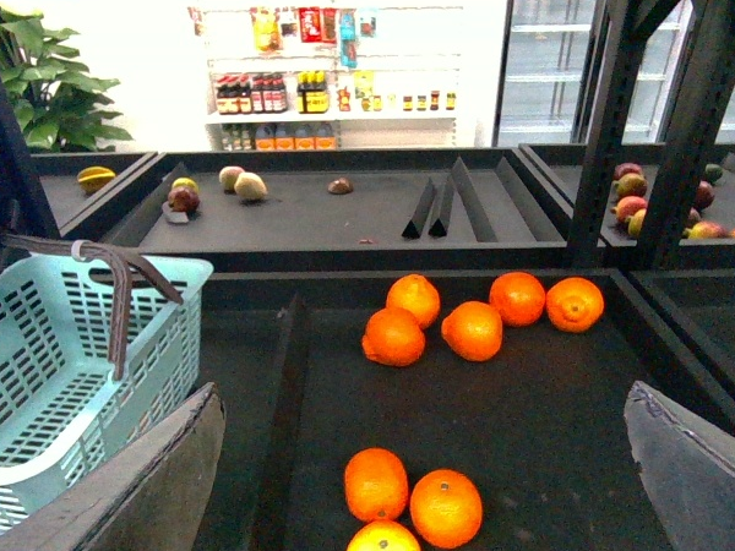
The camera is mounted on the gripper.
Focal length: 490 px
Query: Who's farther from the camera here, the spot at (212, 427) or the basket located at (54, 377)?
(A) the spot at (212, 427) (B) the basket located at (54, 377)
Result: (B)
